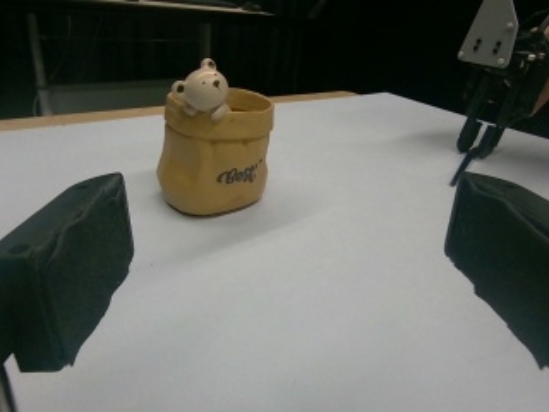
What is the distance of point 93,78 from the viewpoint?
1.811 m

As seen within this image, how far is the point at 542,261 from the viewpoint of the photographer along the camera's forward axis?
2.77 inches

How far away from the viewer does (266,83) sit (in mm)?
2571

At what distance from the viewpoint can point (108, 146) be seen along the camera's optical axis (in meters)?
0.362

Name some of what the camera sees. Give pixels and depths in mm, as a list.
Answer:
- cup [218,155]: 249 mm

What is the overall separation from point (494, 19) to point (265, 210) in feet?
1.020

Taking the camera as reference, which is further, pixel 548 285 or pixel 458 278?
pixel 458 278

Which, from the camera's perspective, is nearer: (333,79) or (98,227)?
(98,227)

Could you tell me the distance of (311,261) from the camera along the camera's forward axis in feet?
0.789

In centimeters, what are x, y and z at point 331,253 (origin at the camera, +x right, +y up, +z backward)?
(3.9, -3.2, -25.3)

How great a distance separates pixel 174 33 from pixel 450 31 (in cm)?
154.6

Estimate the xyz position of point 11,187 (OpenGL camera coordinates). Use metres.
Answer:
(-0.199, 0.014, -0.274)

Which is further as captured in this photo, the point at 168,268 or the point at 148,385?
the point at 168,268

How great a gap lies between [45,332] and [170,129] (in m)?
0.205

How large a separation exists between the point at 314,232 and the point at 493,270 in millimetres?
190

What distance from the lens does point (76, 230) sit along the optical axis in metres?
0.071

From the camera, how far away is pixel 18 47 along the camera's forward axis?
167.2 cm

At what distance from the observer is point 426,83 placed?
0.894 metres
